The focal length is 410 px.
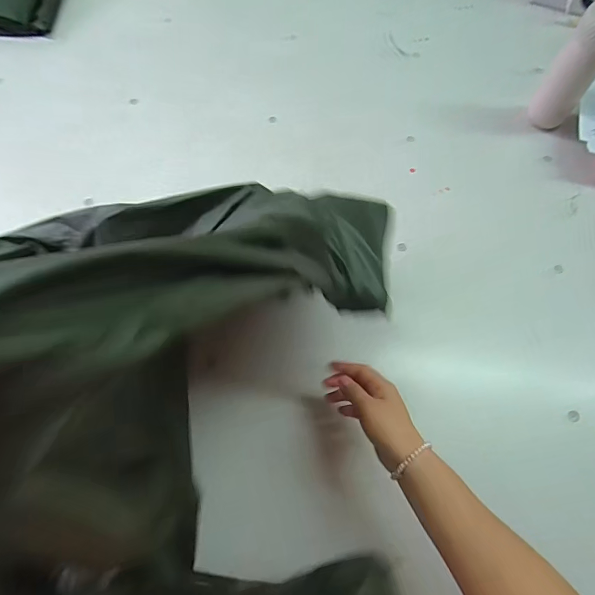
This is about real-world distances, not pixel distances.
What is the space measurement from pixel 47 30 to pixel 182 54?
24.9 centimetres

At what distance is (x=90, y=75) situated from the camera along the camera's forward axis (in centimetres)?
75.6

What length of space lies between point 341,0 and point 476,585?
40.83 inches

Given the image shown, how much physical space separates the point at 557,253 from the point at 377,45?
52.3cm

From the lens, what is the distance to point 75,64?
0.767 metres

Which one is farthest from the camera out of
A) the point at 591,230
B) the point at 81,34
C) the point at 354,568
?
the point at 81,34

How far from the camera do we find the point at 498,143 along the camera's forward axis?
2.364 feet

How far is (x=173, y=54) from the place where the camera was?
2.616 ft

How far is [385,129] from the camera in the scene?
28.13 inches

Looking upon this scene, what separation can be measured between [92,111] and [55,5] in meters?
0.279

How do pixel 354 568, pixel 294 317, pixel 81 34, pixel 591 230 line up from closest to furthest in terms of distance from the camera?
1. pixel 354 568
2. pixel 294 317
3. pixel 591 230
4. pixel 81 34

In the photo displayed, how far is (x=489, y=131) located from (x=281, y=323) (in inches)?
20.86

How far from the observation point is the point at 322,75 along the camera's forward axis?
765mm

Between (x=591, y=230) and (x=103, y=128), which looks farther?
(x=103, y=128)

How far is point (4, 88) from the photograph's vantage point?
29.08 inches

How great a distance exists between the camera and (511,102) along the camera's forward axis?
728 millimetres

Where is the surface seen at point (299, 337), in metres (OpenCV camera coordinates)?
(0.004, 0.053, 0.519)

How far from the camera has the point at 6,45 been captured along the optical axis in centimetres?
78.0

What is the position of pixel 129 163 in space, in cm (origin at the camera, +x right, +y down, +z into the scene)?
(-27.5, -21.9, 69.1)

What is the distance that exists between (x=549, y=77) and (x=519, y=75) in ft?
0.251

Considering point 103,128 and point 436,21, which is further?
point 436,21

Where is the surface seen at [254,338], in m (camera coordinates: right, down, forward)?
(-0.055, 0.055, 0.530)

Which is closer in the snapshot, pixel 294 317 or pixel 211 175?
pixel 294 317
